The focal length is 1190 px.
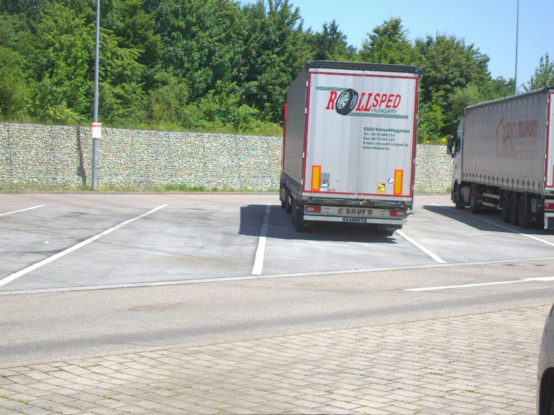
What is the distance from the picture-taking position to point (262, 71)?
197ft

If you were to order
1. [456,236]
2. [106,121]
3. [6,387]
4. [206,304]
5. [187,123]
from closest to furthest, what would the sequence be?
[6,387] → [206,304] → [456,236] → [106,121] → [187,123]

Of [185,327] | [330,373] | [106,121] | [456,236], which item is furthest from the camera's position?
[106,121]

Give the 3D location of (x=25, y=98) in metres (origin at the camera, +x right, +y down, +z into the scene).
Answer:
(-10.32, -4.47, 48.75)

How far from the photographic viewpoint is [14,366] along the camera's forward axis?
30.3 ft

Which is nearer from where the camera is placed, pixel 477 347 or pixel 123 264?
pixel 477 347

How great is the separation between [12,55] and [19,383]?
4352 centimetres

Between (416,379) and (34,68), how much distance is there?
46.3m

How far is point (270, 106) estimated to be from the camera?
60605mm

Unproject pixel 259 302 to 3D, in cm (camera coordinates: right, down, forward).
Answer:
(-22, 116, 1462)

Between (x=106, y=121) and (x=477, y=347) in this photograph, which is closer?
(x=477, y=347)

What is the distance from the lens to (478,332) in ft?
36.1

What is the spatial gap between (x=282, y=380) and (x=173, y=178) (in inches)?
1705

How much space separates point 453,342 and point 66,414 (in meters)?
4.29

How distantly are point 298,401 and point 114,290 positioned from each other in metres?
9.00

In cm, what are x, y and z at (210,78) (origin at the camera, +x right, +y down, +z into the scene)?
(-317, -613, 5654)

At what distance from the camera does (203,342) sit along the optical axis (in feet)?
35.2

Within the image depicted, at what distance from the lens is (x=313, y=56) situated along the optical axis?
2417 inches

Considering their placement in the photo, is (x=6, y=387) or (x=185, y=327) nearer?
(x=6, y=387)

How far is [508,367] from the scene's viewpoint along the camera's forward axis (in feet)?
29.5

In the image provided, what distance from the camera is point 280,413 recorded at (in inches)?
283

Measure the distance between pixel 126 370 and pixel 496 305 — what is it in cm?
706

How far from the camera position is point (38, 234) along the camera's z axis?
2491cm
